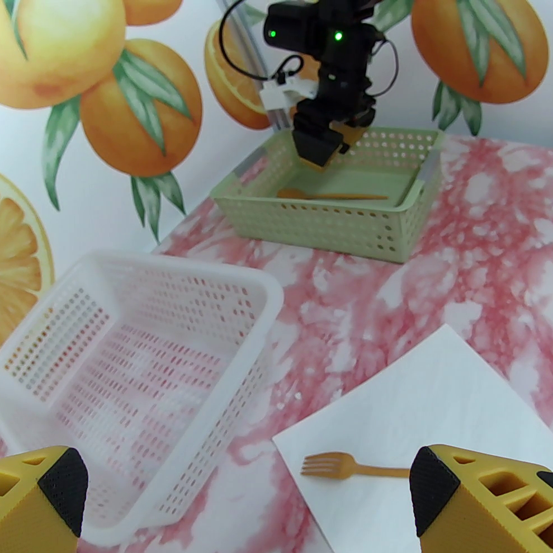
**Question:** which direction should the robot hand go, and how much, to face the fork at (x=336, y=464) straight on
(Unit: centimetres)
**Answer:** Right: 8.1 cm and down: 16.5 cm.

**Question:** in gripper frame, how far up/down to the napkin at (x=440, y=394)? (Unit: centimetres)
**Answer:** Down: 13.1 cm.

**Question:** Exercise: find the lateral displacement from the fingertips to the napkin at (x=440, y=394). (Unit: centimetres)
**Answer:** Right: 18.2 cm.

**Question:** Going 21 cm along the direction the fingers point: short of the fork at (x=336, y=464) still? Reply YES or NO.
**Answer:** NO.

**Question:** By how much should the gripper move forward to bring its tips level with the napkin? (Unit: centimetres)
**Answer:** 14.6 cm.

